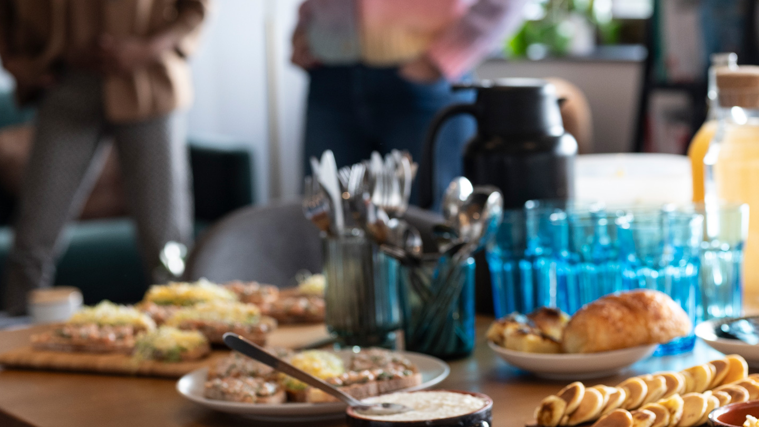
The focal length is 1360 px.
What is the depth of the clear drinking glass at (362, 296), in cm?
128.8
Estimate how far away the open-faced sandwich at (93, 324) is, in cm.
138.1
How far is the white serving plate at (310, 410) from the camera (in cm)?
107.2
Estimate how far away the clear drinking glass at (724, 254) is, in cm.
127.7
